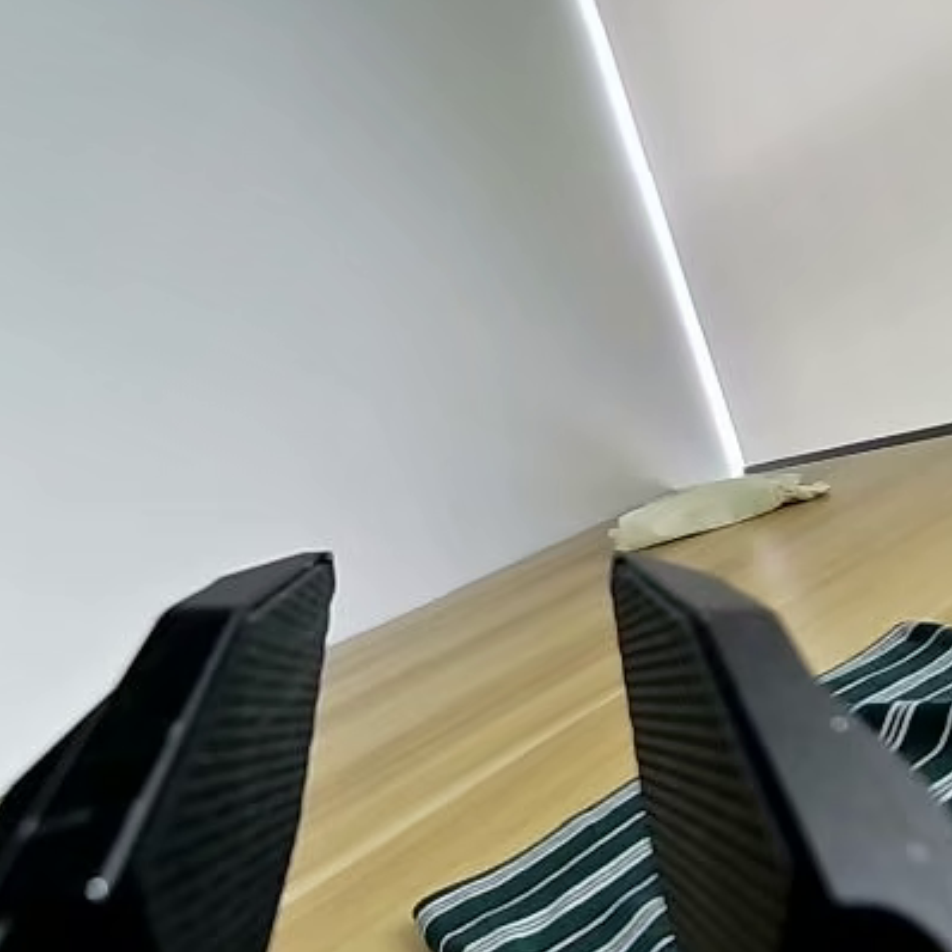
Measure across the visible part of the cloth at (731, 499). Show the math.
Actual size ≈ 20.5 cm
Endpoints: (610, 533), (801, 481)
Size in pixels = sqrt((801 - 610)^2 + (533 - 481)^2) = 198 px
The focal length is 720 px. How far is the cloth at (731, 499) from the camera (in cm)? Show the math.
Distance = focal length * actual size / size in pixels = 720 * 20.5 / 198 = 74.5 cm
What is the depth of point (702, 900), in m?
0.069
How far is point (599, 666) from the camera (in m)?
0.466
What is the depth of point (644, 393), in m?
0.986
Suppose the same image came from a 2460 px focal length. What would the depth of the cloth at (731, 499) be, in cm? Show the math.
Distance = focal length * actual size / size in pixels = 2460 * 20.5 / 198 = 254.7 cm
